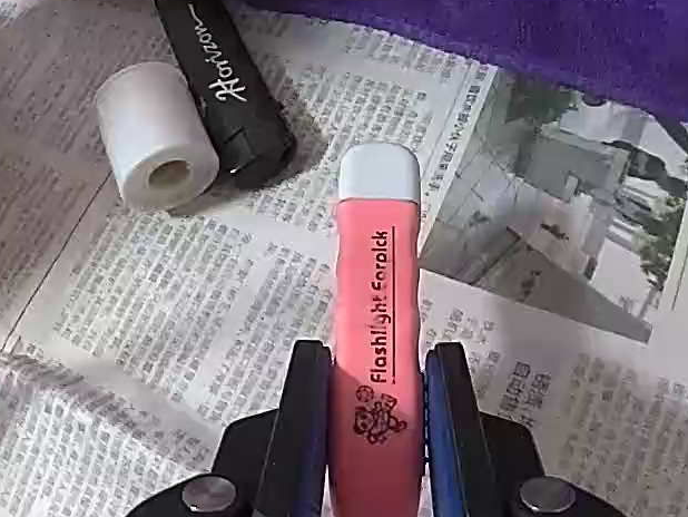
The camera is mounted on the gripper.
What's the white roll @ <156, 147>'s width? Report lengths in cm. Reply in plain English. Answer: The width across the white roll @ <156, 147> works out to 2.7 cm.
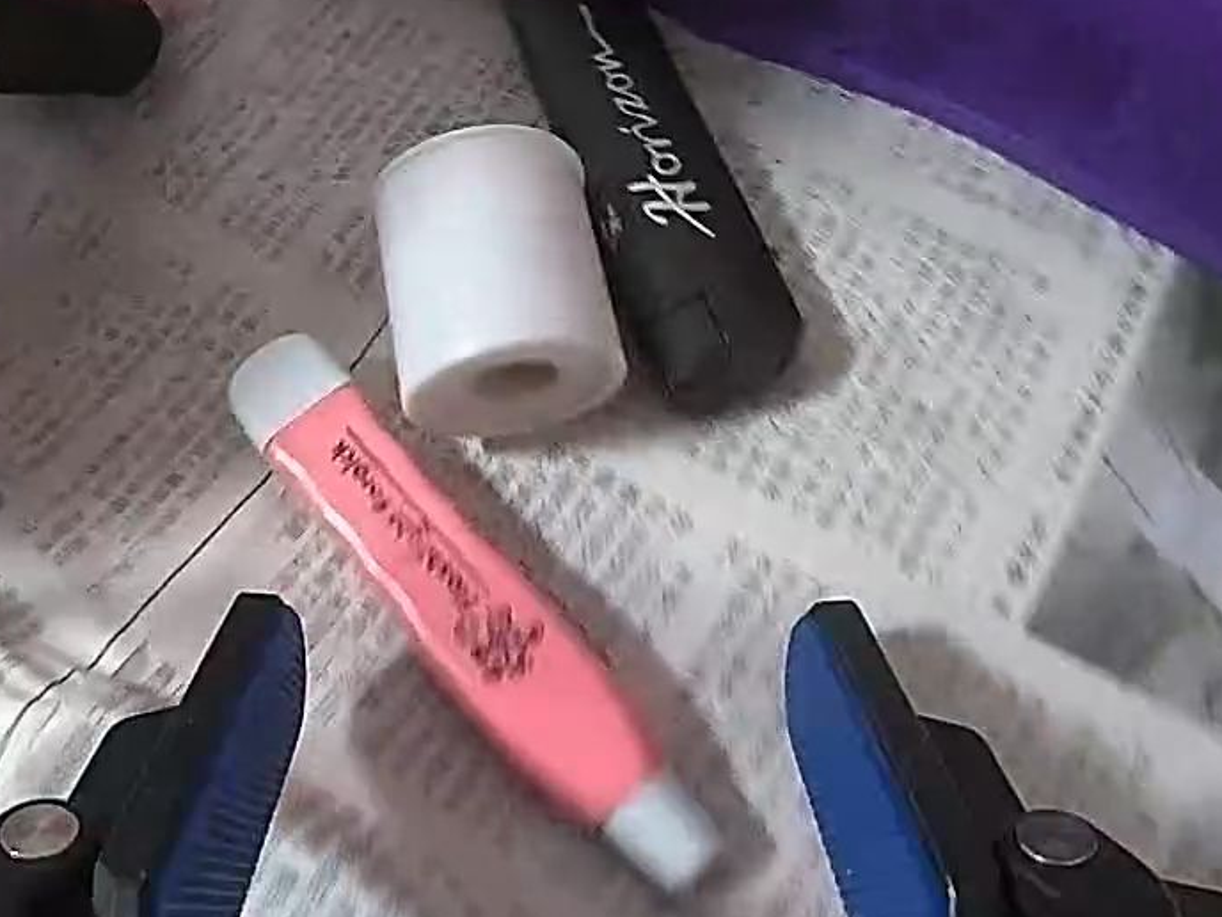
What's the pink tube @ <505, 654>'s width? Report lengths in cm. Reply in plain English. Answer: The width across the pink tube @ <505, 654> works out to 1.5 cm.
